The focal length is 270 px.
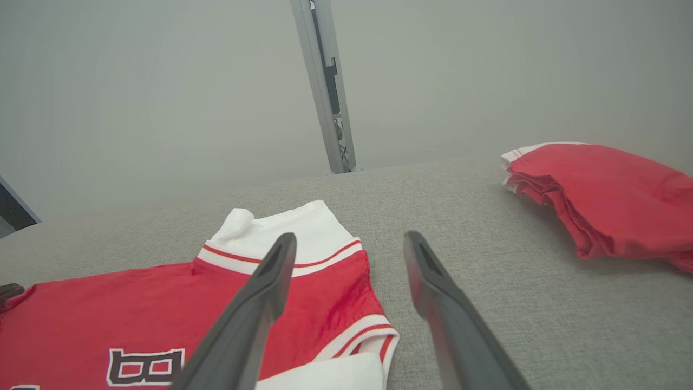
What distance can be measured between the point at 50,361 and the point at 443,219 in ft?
1.158

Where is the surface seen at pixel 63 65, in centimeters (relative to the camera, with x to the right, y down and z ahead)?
(-64.8, -29.5, 58.0)

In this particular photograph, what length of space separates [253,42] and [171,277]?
1.684 feet

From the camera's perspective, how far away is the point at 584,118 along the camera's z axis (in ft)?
2.012

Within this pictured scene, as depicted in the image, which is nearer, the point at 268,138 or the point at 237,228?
the point at 237,228

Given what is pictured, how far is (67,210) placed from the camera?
0.784 m

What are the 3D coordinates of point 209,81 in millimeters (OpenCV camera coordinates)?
(-310, -257, 606)

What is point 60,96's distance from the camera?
614 millimetres

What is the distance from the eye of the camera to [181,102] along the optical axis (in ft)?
2.061

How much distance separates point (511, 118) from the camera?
24.68 inches

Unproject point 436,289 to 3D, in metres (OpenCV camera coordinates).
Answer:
(0.027, 0.028, 0.079)

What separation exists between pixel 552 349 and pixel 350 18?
1.992 ft

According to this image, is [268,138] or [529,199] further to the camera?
[268,138]

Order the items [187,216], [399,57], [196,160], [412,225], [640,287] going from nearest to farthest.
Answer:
[640,287], [412,225], [187,216], [399,57], [196,160]

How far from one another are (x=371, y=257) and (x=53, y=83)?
86.4 cm

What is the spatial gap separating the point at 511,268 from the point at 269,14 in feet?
2.009

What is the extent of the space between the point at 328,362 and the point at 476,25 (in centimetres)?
64.5

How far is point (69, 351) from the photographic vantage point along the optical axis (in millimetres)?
199

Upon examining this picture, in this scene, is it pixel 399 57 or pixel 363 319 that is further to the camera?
pixel 399 57

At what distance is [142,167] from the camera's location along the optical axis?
0.713 m

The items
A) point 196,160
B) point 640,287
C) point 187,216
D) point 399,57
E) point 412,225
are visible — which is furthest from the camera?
point 196,160

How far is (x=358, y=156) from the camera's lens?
708 mm

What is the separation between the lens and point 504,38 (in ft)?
1.778
